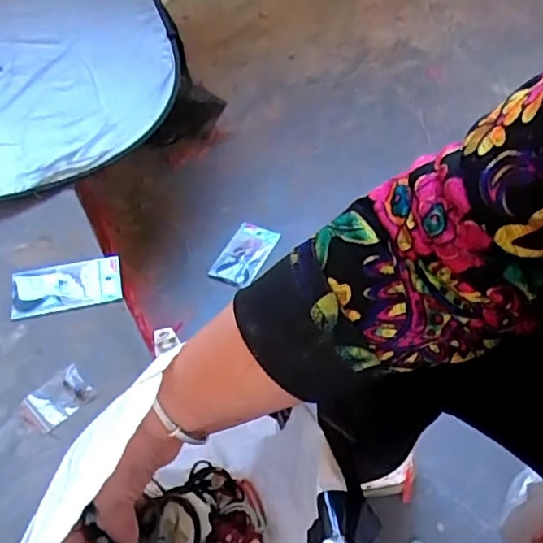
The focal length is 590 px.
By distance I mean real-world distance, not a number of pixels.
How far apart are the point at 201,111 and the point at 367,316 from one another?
97.8cm

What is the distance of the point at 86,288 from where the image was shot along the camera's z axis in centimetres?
75.0

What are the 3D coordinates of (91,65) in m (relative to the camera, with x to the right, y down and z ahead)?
(-0.317, -0.360, 1.053)

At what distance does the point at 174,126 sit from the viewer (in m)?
1.20

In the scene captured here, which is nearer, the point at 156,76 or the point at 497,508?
the point at 497,508

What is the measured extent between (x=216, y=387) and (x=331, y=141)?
99.8cm

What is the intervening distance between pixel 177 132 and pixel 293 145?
0.24 m

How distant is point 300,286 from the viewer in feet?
1.11

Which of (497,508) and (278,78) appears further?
(278,78)

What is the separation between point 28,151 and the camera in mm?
913

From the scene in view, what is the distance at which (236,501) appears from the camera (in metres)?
0.49

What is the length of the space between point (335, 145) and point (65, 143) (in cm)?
57.7

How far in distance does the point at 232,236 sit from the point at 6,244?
410mm

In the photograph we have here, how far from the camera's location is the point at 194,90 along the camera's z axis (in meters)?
1.20

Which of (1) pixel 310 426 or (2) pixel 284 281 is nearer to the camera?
(2) pixel 284 281

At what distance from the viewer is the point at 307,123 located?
130.4 cm

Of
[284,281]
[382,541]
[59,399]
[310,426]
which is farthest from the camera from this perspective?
[382,541]

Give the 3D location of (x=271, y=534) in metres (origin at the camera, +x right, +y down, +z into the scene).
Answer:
(0.000, 0.211, 0.456)

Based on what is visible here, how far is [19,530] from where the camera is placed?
55.1 centimetres

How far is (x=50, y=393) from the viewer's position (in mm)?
643

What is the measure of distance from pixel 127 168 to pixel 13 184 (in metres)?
0.33

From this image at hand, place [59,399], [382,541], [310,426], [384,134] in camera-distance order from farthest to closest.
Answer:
1. [384,134]
2. [382,541]
3. [59,399]
4. [310,426]

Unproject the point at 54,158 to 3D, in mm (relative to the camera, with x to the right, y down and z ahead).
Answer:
(-333, -171, 905)
